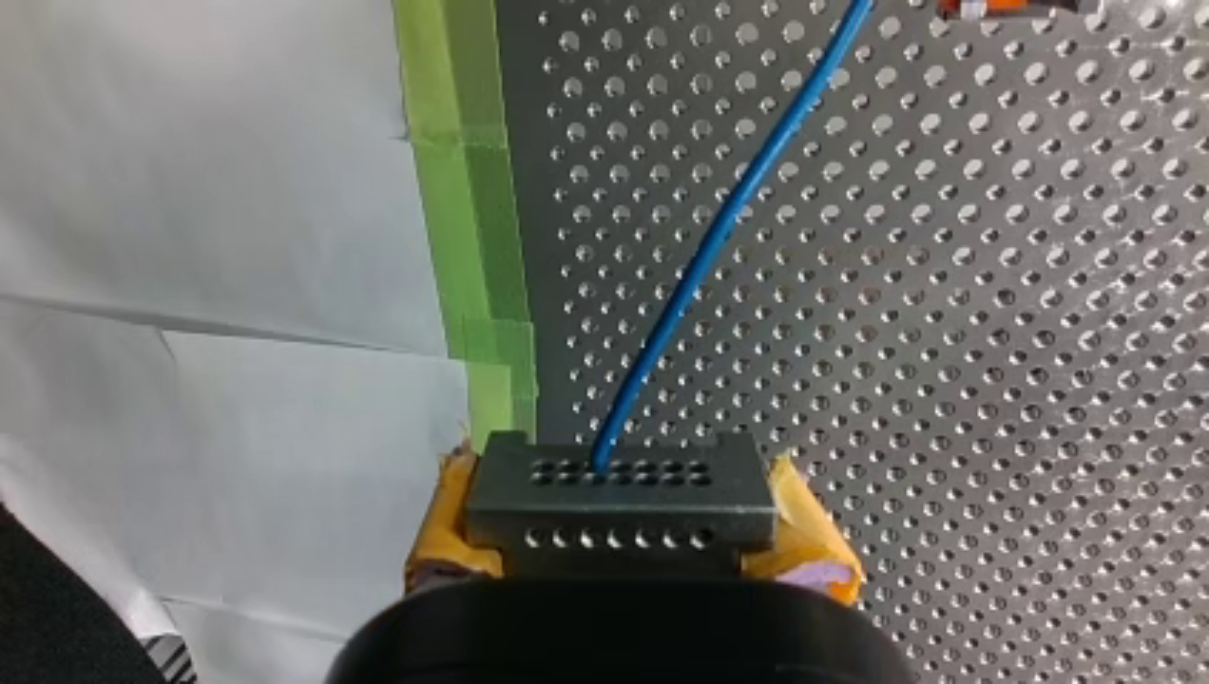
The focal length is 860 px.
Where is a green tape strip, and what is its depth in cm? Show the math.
Pixel: (491, 292)
Endpoints: (427, 223), (515, 213)
Size in pixels = √((515 - 427)² + (223 - 213)²) = 89 px
Real size ≈ 4.8 cm
Depth = focal length · real size / size in pixels = 860 · 4.8 / 89 = 46.4 cm
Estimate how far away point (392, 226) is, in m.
0.454
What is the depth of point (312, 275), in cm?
48.0
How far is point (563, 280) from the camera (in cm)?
44.6
